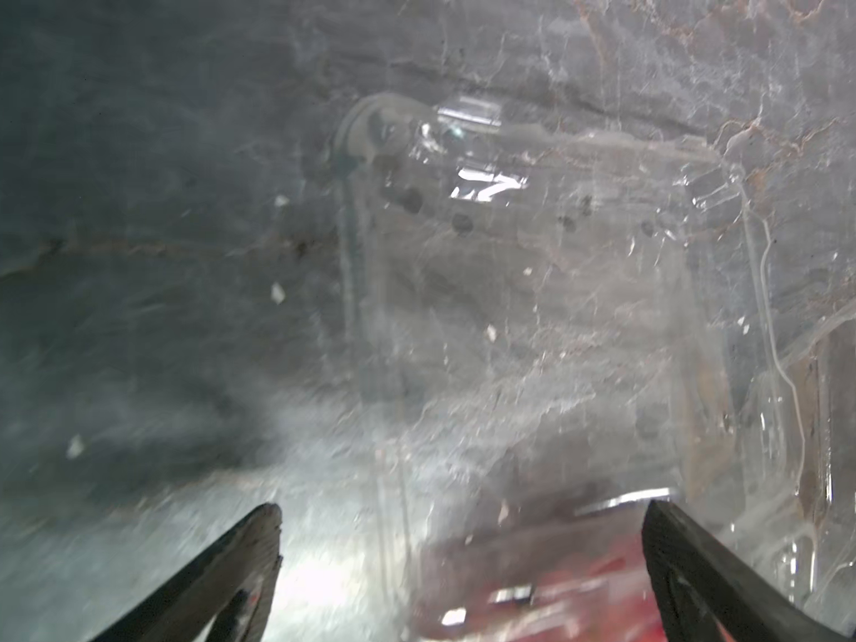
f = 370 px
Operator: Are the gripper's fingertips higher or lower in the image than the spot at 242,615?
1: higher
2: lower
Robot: 1
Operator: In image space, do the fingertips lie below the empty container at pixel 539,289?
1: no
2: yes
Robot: 2
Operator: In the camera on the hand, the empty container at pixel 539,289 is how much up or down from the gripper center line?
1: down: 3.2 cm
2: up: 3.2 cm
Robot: 2
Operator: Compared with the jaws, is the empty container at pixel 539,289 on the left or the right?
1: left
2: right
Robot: 2
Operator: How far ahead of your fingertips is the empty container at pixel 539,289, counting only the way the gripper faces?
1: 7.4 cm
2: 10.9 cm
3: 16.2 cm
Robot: 1
